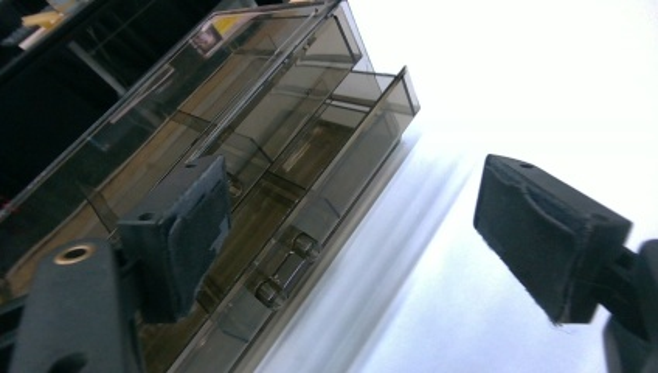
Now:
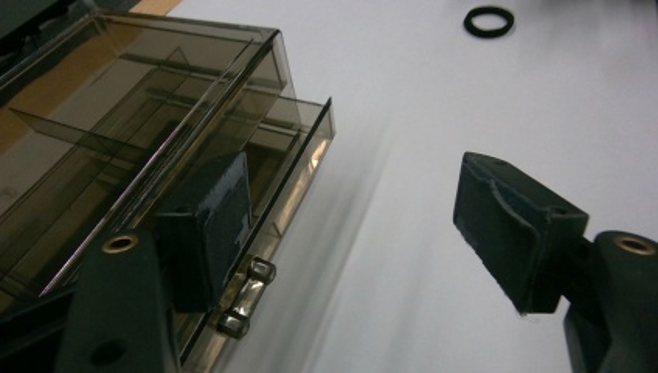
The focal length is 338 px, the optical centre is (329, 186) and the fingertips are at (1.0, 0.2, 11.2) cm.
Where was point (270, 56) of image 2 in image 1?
[336, 28]
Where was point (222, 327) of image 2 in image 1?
[259, 294]
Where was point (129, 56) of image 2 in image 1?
[240, 50]
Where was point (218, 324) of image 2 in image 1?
[256, 290]
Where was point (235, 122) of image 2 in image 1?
[312, 100]
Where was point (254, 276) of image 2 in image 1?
[296, 250]
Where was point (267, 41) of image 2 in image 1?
[328, 11]
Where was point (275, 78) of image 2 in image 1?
[345, 52]
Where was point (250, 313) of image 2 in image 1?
[287, 286]
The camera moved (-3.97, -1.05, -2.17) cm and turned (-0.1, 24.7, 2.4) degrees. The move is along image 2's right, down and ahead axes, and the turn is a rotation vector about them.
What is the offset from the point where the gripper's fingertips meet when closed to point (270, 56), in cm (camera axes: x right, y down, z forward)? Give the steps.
Match in image 1: (336, 28)
Lens distortion: small
With the camera's turn undone = (336, 28) rotated by (0.1, -24.7, -2.4) degrees = (174, 15)
Disparity in x = 174 - 270 = -96 px
Pixels from centre = 174 - 329 = -155 px
Depth = (focal length × move right - pixels from centre × move ahead) / disparity = (338 × (-3.97) - (-155) × (-2.17)) / (-96) = (-1341.86 - 336.35) / (-96) = -1678.21 / (-96) = 17.5 cm
Right of the camera = (x - centre x) × depth / focal length = (270 - 329) × 17.5 / 338 = -3.1 cm
Down from the camera = (y - centre y) × depth / focal length = (56 - 186) × 17.5 / 338 = -6.7 cm
From the fingertips = (right, down, depth) - fingertips = (-3.1, -6.7, 17.5) - (1.0, 0.2, 11.2) = (-4.1, -6.9, 6.3) cm
Between the fingers? no
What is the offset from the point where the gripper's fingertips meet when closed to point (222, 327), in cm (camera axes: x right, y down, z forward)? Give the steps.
Match in image 1: (259, 294)
Lens distortion: small
With the camera's turn undone = (259, 294) rotated by (0.1, -24.7, -2.4) degrees = (86, 323)
Disparity in x = 86 - 222 = -136 px
Pixels from centre = 86 - 329 = -243 px
Depth = (focal length × move right - pixels from centre × move ahead) / disparity = (338 × (-3.97) - (-243) × (-2.17)) / (-136) = (-1341.86 - 527.31) / (-136) = -1869.17 / (-136) = 13.7 cm
Right of the camera = (x - centre x) × depth / focal length = (222 - 329) × 13.7 / 338 = -4.3 cm
Down from the camera = (y - centre y) × depth / focal length = (327 - 186) × 13.7 / 338 = 5.7 cm
From the fingertips = (right, down, depth) - fingertips = (-4.3, 5.7, 13.7) - (1.0, 0.2, 11.2) = (-5.3, 5.5, 2.5) cm
Between the fingers? no
